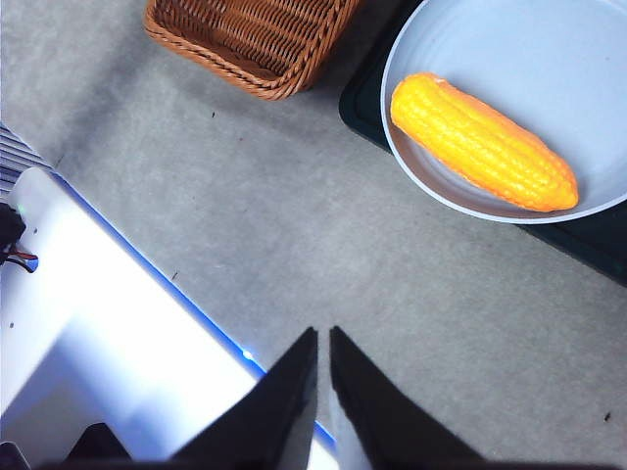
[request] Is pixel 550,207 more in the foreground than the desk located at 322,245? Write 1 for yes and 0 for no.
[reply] 1
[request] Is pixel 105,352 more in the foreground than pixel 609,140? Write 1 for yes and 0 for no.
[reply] 0
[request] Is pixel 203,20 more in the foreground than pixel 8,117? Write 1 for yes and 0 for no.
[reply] 1
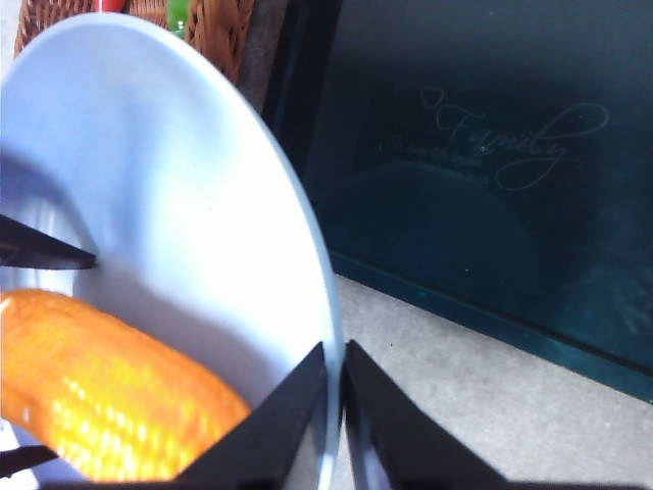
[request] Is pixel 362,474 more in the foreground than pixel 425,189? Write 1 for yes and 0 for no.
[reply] 1
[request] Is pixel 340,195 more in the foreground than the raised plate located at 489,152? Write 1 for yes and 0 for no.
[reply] 0
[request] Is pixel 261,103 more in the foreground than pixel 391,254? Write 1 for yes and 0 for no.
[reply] 0
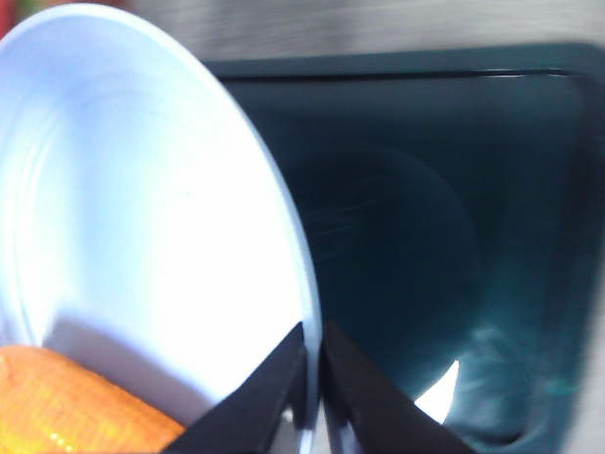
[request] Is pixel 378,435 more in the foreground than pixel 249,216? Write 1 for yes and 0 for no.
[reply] 1
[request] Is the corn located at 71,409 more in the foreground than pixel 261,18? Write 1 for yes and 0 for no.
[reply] 1
